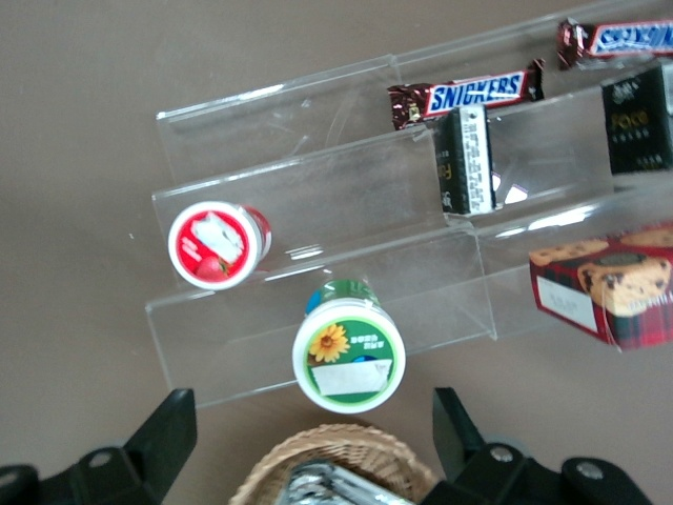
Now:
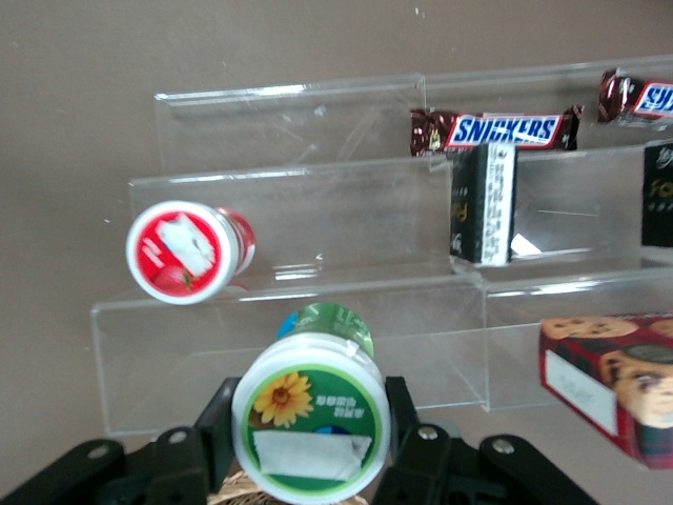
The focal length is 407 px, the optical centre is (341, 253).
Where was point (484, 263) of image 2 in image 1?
[473, 213]
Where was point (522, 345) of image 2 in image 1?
[517, 279]
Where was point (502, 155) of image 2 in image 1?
[473, 116]
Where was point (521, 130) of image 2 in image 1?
[490, 90]
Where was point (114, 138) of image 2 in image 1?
[124, 160]
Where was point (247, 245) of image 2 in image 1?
[265, 232]
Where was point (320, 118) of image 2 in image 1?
[307, 110]
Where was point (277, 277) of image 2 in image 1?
[293, 257]
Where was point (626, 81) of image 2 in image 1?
[578, 28]
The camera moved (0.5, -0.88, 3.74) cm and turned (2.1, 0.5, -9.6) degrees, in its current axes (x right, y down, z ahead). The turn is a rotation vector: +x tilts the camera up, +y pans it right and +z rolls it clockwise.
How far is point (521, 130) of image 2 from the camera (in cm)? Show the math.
Match in image 1: (490, 90)
Lens distortion: small
Without the rotation = (490, 90) rotated by (-2.1, -0.5, 9.6) degrees = (508, 134)
Disparity in x = 508 - 521 = -13 px
Pixels from centre = 508 - 341 = 167 px
Depth = (focal length * move right - pixels from centre * move ahead) / disparity = (407 * 0.5 - 167 * 3.74) / (-13) = (203.5 - 624.58) / (-13) = -421.08 / (-13) = 32.4 cm
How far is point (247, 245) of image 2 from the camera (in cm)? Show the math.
Match in image 1: (265, 232)
Lens distortion: small
Without the rotation = (265, 232) rotated by (-2.1, -0.5, 9.6) degrees = (265, 234)
Disparity in x = 265 - 247 = 18 px
Pixels from centre = 265 - 341 = -76 px
Depth = (focal length * move right - pixels from centre * move ahead) / disparity = (407 * 0.5 - (-76) * 3.74) / 18 = (203.5 - (-284.24)) / 18 = 487.74 / 18 = 27.1 cm
